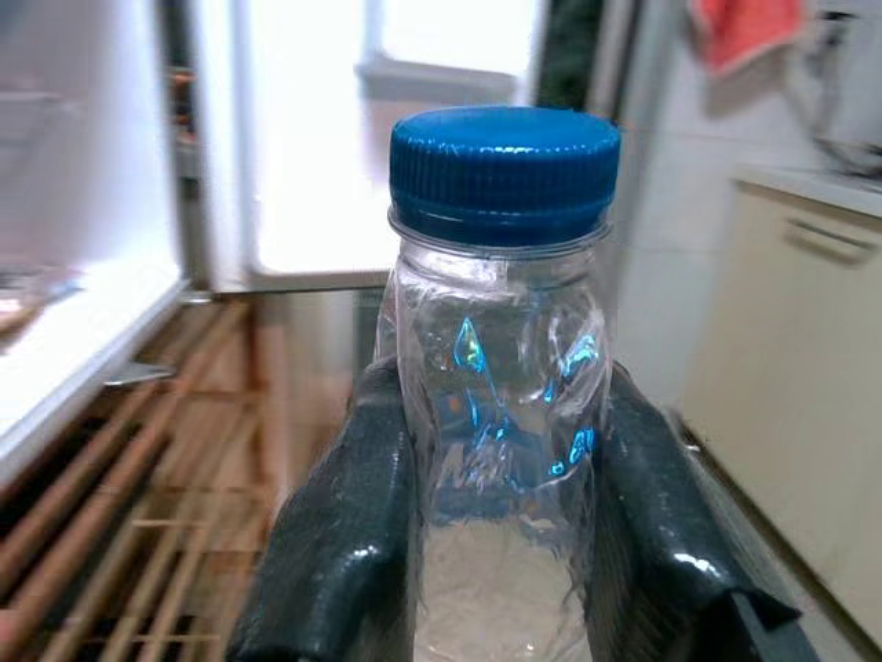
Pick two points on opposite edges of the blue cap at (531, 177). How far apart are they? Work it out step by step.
Real size ≈ 2.8 cm
Edges: (390, 170), (615, 182)
Apparent size = √((615 - 390)² + (182 - 170)²) = 225 px
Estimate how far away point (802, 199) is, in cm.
100.8
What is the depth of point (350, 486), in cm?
6.3
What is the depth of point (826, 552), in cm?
99.7
